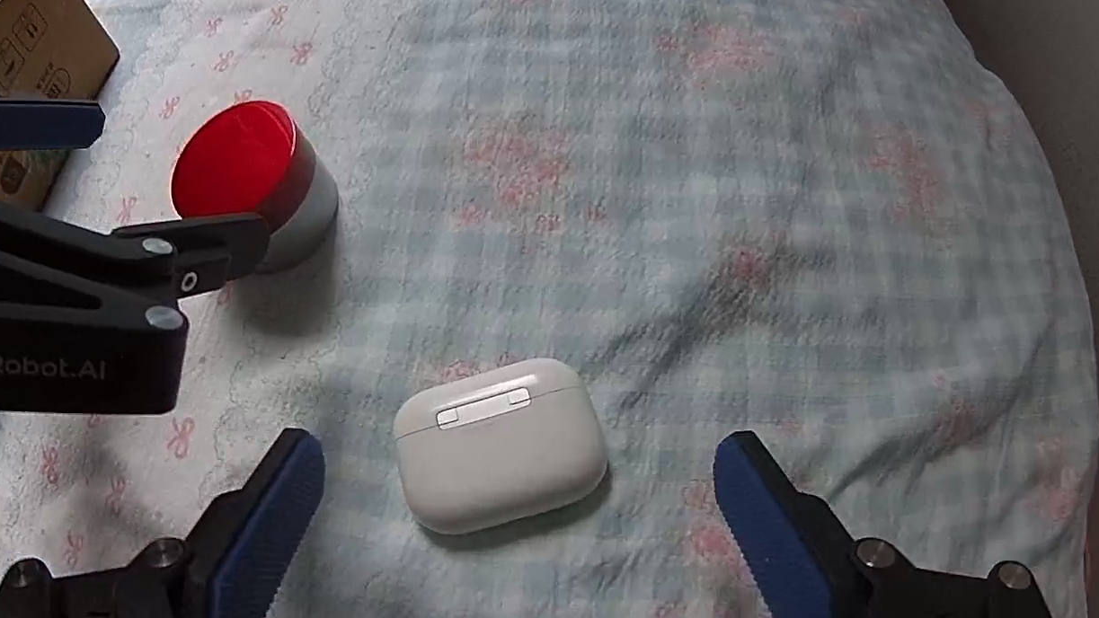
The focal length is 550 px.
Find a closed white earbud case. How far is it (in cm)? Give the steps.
Position in the image: (501, 445)
Opposite edges: (400, 476), (598, 417)
Size in pixels = sqrt((598 - 400)^2 + (476 - 417)^2) = 207 px
Real size: about 5.7 cm
Depth = focal length * real size / size in pixels = 550 * 5.7 / 207 = 15.1 cm
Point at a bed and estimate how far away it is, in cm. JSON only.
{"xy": [695, 125], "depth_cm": 19.6}
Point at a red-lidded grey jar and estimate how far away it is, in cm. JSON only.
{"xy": [263, 188], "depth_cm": 16.1}
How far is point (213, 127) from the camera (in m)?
0.172
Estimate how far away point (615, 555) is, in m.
0.139
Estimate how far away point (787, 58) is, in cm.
20.6
